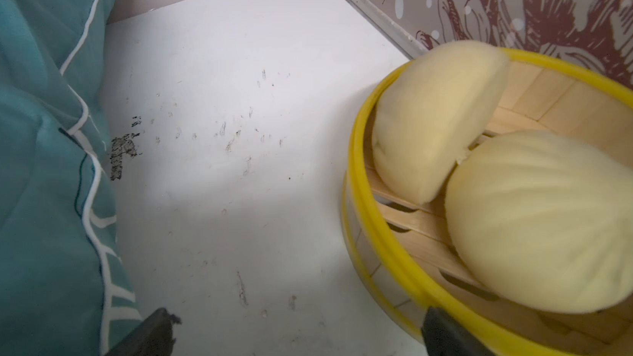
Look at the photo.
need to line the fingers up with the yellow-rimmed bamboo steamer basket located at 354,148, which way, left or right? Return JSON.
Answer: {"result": "right"}
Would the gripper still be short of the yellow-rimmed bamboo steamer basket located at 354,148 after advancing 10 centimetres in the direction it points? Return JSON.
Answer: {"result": false}
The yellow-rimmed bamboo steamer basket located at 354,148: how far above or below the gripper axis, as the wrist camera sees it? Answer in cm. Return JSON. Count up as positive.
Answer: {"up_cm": 4.0}
